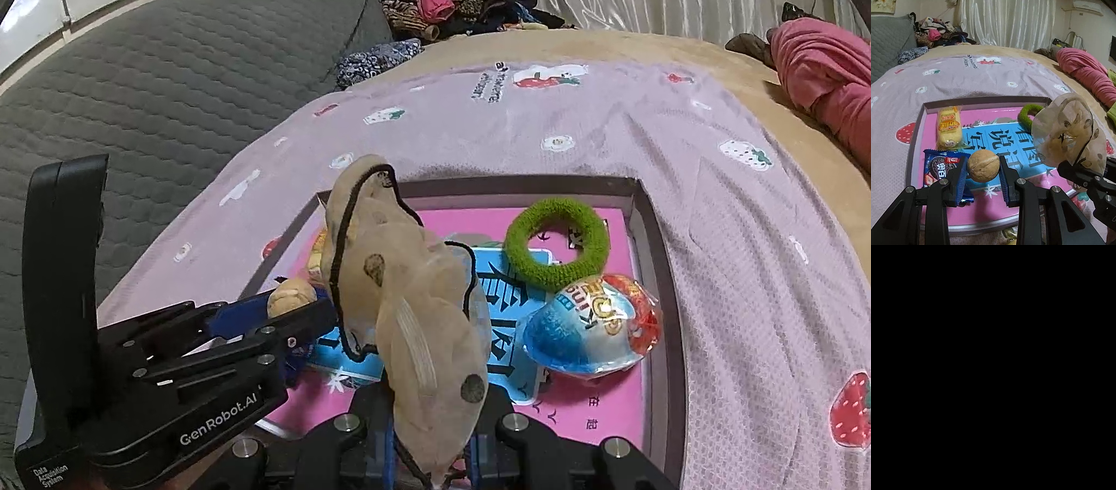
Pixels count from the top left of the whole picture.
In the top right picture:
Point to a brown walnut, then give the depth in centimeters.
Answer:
(982, 166), 9.6 centimeters

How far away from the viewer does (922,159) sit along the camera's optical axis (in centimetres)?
15.3

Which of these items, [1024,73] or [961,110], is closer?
[961,110]

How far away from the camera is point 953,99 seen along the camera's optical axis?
225 millimetres

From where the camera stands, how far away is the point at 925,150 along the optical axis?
5.62 inches

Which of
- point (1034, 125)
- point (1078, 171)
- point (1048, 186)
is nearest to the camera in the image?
point (1078, 171)

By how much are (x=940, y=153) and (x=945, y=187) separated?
0.09 meters

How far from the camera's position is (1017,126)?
230mm

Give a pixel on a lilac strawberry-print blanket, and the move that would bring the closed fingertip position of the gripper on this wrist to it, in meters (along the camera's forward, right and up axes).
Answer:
[947,79], offset (0.205, -0.131, 0.181)

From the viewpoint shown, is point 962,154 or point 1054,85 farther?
point 1054,85

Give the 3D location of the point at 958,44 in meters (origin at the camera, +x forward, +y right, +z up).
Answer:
(1.273, -0.447, 1.066)

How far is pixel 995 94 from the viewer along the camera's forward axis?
28.5 cm

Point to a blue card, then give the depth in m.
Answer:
(1004, 139), 0.203 m

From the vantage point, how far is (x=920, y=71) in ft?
1.27

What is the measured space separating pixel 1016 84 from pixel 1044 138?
278 mm

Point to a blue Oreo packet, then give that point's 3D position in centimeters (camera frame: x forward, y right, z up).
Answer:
[940, 167], at (12.8, -6.7, -5.7)

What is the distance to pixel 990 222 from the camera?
0.10m

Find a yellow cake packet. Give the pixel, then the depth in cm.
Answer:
(948,130), 17.0 cm

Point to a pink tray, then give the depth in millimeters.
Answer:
[985,209], 118 millimeters

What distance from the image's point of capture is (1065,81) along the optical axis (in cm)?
52.9

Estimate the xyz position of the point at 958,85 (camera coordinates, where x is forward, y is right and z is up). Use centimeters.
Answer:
(30.5, -9.6, 10.5)

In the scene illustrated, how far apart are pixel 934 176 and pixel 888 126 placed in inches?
7.20

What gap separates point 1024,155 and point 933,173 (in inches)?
5.57
